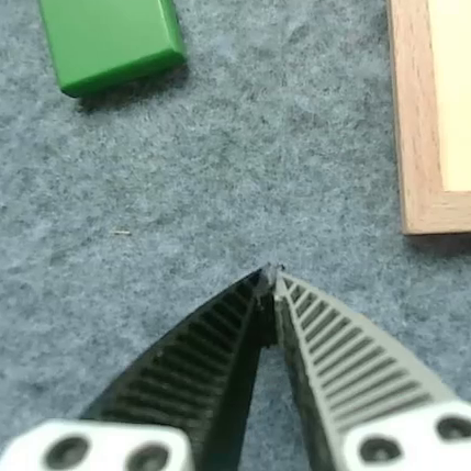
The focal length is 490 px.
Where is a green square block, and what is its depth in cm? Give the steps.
Position in the image: (107, 7)
Edges: (47, 35), (172, 0)
Span in the image = √((172 - 47)² + (35 - 0)²) = 130 px
True span ≈ 3.5 cm
Distance = focal length · true span / span in the image = 490 · 3.5 / 130 = 13.2 cm
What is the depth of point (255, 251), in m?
0.135
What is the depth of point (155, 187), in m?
0.139
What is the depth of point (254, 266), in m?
0.135
